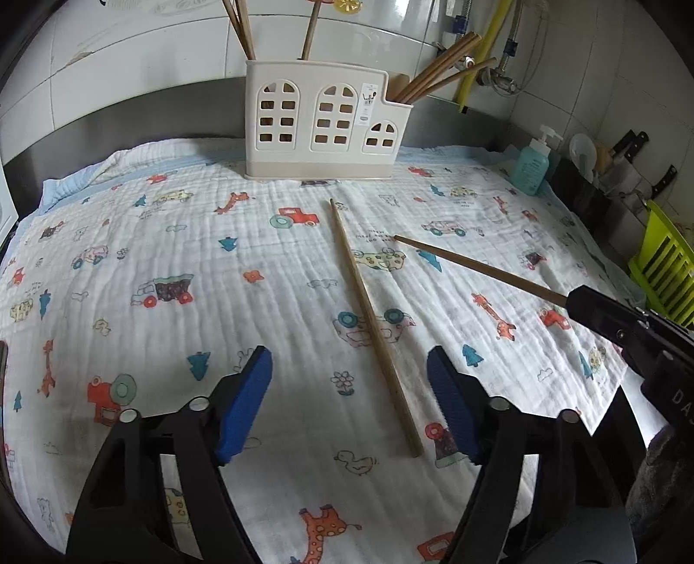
Measured from the camera, the spot at pixel (x=547, y=345) is 188 millimeters away.
Measured from the camera, the spot at pixel (x=538, y=337) is 193 millimeters away.
Measured from the camera, the spot at pixel (x=326, y=156) is 285 millimeters away.
Measured from the camera, the spot at pixel (x=552, y=160) is 425 millimeters away.
Measured from the camera, the spot at pixel (x=535, y=162) is 406 millimeters away.
Measured from the camera, the spot at pixel (x=484, y=77) is 392 millimeters away.
In this image, the depth of the spot at pixel (x=528, y=295) is roughly 229 millimeters.
The spot at pixel (x=552, y=160) and the spot at pixel (x=326, y=156) sit about 517 millimeters from each other.
